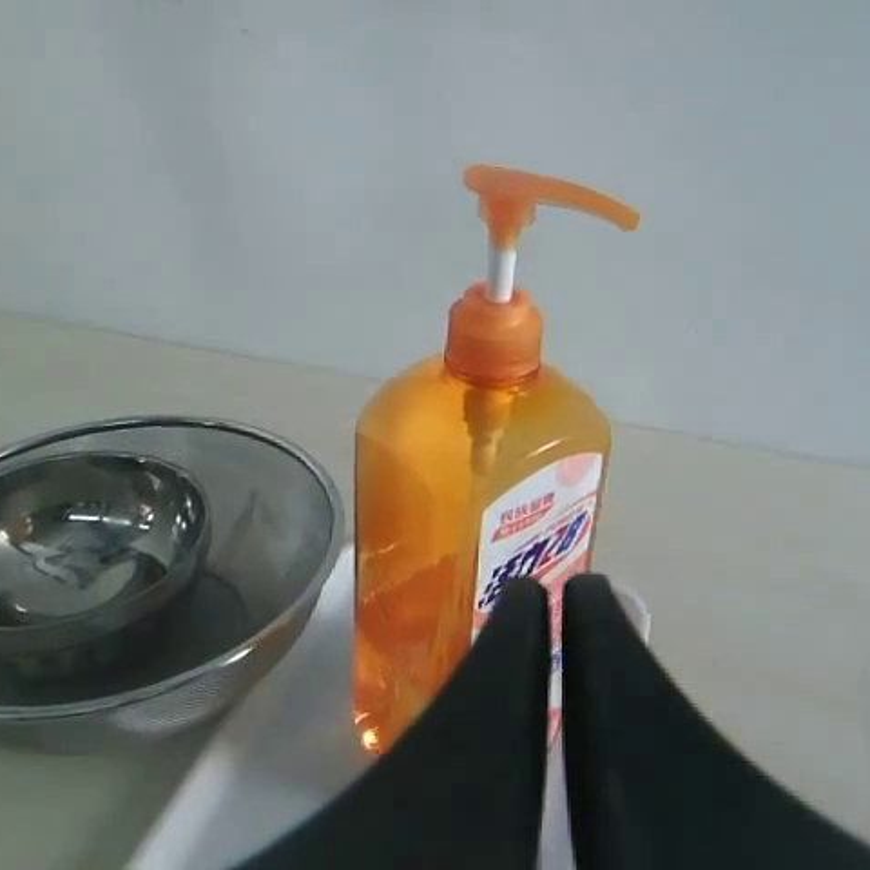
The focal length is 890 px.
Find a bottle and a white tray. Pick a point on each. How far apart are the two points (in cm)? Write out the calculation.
Bottle: at (481, 452), depth ≈ 31.8 cm
White tray: at (283, 753), depth ≈ 44.0 cm
Difference across the image ≈ 18.8 cm
Depth difference = 44.0 - 31.8 = 12.2 cm
Total distance = √(difference across the image² + depth difference²) = √(18.8² + 12.2²) = 22.4 cm
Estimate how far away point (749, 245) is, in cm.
63.6
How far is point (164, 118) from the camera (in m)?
0.689
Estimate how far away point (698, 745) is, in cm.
7.7
